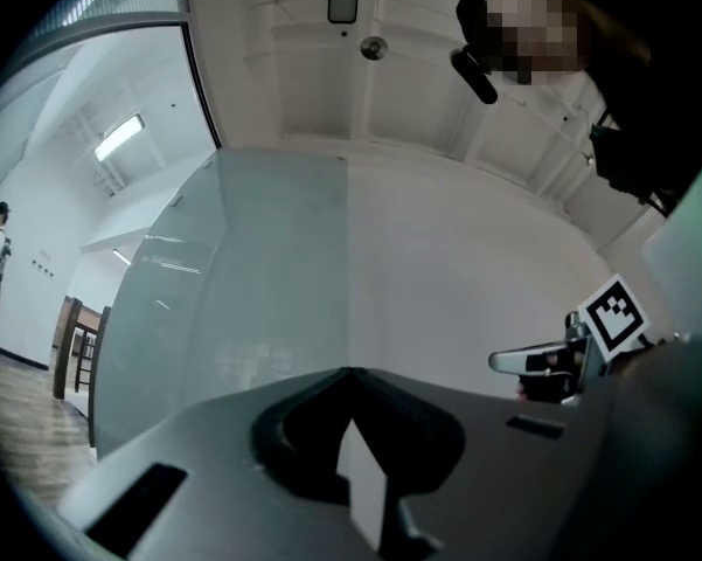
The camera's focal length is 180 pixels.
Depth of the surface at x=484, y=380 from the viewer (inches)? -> It's 23.5 in away.
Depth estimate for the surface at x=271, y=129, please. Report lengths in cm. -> That's 153.4 cm.
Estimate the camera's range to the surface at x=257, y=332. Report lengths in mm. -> I'd estimate 473 mm.
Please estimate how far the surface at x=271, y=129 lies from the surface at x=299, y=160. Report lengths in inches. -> approx 51.1 in
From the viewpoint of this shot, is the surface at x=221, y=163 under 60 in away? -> Yes
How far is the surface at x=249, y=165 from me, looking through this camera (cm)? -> 83.1 cm from the camera.
